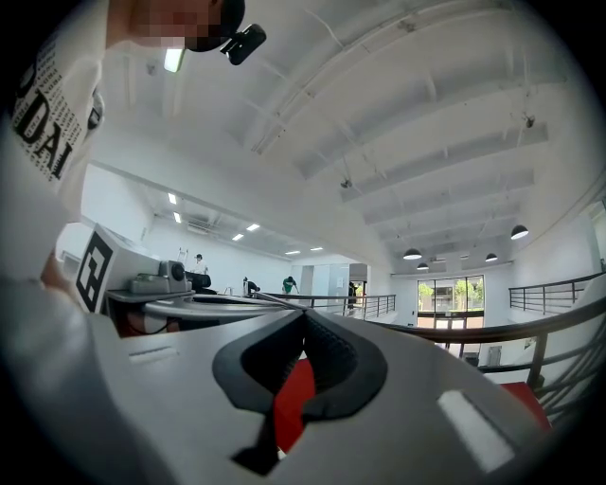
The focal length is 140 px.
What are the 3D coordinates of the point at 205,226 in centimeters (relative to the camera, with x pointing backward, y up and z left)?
(-565.1, 57.8, 450.6)

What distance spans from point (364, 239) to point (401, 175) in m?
2.311

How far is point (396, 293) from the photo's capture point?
592.3 cm

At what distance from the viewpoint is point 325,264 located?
6380mm

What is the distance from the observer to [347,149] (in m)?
2.193

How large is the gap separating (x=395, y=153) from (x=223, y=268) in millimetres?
7148

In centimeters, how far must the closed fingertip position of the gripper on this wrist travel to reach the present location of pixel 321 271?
646.3

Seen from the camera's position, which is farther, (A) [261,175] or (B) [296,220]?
(B) [296,220]

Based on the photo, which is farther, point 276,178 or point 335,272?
point 335,272

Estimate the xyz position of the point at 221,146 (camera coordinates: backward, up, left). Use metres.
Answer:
(-1.862, 1.508, 1.370)

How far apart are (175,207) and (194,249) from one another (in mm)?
1993

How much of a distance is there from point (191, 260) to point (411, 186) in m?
8.266

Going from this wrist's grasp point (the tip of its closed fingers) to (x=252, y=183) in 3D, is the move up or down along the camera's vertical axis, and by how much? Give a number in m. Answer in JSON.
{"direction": "up", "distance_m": 1.001}

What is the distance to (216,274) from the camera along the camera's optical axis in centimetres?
563.3

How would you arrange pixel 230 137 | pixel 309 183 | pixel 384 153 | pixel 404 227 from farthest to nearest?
pixel 404 227
pixel 309 183
pixel 384 153
pixel 230 137

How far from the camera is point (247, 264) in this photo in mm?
6471

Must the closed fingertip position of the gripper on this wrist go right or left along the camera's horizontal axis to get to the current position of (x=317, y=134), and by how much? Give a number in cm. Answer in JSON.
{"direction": "right", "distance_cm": 20.4}

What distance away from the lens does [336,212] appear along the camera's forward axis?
3.649 m

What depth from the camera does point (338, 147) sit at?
2.290 m

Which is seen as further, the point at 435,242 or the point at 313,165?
the point at 435,242

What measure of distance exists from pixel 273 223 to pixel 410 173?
302.0cm

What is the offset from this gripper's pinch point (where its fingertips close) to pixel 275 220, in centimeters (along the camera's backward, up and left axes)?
(-237.9, 39.9, 54.2)

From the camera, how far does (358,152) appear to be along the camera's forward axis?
2.304 meters

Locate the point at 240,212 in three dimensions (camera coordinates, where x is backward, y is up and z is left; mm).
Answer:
(-2086, 421, 1011)

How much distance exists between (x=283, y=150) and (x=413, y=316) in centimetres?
802.6

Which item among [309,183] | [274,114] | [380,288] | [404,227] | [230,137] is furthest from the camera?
[380,288]

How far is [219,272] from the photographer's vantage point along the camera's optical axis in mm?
5709
